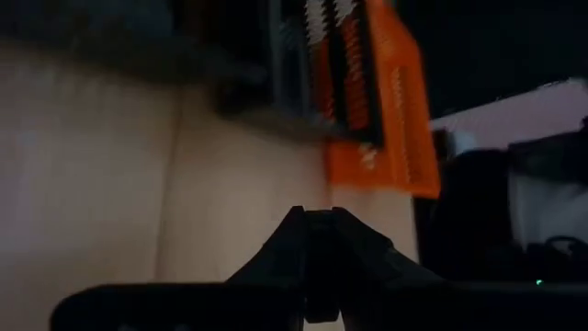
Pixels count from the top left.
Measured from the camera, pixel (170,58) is 11 cm away.
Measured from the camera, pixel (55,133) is 10 cm away.
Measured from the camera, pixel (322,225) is 9 cm away.
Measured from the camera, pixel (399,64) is 31 cm away.
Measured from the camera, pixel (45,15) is 8 cm away.
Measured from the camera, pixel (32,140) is 10 cm away.
